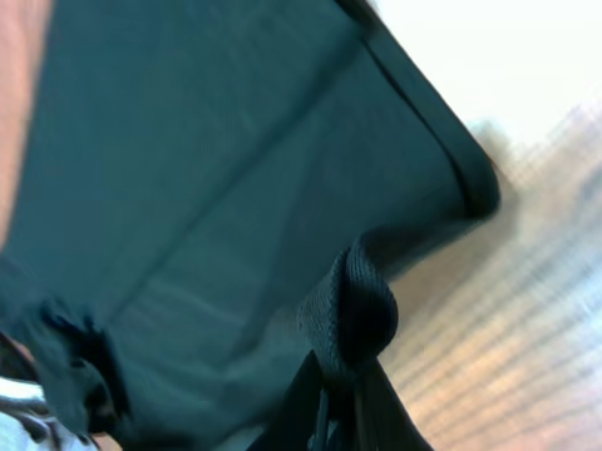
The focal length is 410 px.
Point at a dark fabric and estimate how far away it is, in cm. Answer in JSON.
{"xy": [247, 135], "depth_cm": 18.8}
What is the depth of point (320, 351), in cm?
8.4
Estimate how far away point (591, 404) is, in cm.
15.8
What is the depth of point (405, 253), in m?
0.17
